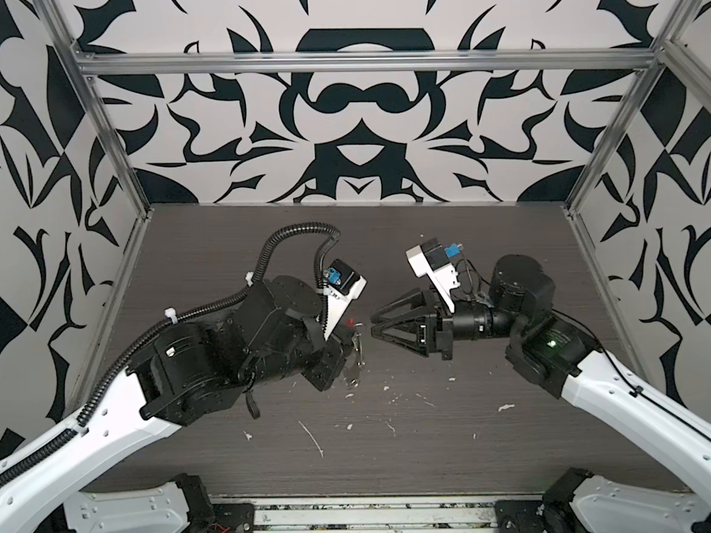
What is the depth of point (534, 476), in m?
0.808
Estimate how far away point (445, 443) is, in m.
0.846
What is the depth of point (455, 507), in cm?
78.3
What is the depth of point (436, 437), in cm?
84.9
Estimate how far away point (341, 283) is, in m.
0.514
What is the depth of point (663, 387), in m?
0.942
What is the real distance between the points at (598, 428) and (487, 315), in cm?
17.3
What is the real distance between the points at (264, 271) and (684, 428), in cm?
44.3
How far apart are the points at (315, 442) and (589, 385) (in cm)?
51.0
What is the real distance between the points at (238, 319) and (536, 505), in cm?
65.1
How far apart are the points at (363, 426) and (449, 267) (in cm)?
43.4
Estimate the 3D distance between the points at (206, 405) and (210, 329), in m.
0.079
